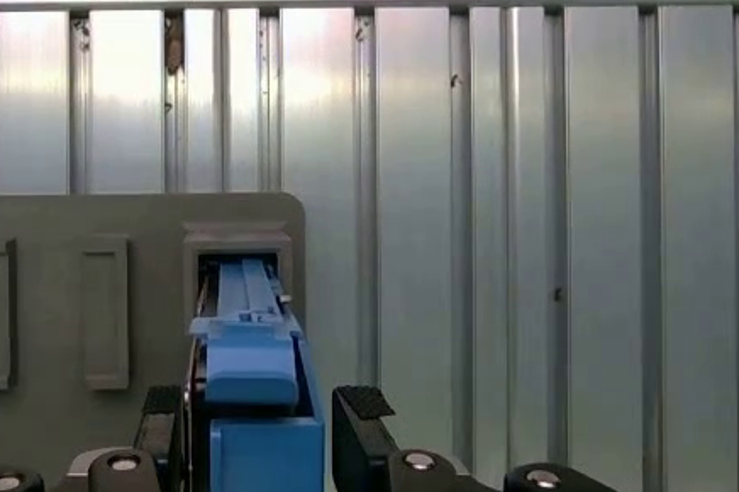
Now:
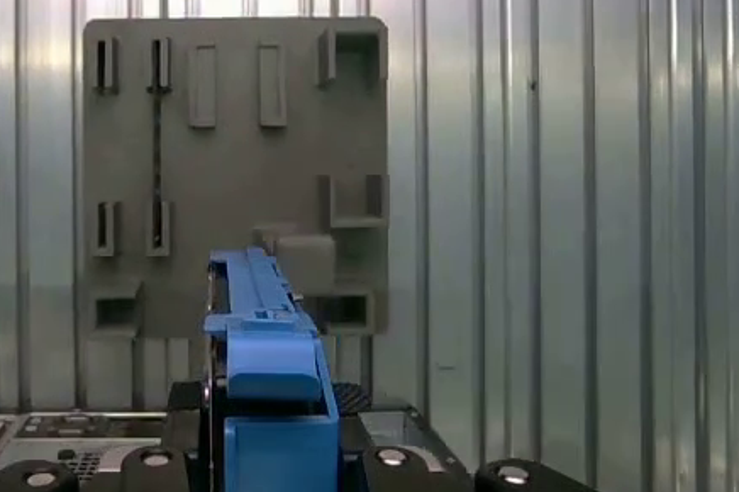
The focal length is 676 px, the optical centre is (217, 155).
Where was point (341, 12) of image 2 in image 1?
[232, 180]
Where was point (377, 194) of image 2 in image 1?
out of view
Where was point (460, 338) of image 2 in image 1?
out of view
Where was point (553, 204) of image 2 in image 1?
hidden
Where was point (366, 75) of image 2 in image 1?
hidden
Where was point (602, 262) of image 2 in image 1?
out of view
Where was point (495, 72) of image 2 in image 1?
[493, 278]
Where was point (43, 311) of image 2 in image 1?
out of view
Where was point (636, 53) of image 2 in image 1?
[733, 245]
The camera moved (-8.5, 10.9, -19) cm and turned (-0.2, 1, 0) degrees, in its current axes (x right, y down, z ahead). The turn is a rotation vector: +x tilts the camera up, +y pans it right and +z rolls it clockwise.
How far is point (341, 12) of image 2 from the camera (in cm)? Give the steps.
In image 1: (232, 180)
Lens distortion: small
Without the rotation = (232, 180) rotated by (0.2, -1, 0) degrees = (220, 178)
Shift in y = 178 − 12 = 166 px
Pixels from centre = 178 − 155 = 23 px
Depth = (focal length × move down − pixels from centre × move ahead) / shift = (676 × 10.9 − 23 × (-19)) / 166 = (7368.4 − (-437)) / 166 = 7805.4 / 166 = 47.0 cm
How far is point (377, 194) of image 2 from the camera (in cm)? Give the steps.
In image 1: out of view, so can't triangulate
Estimated depth ≈ 43.4 cm
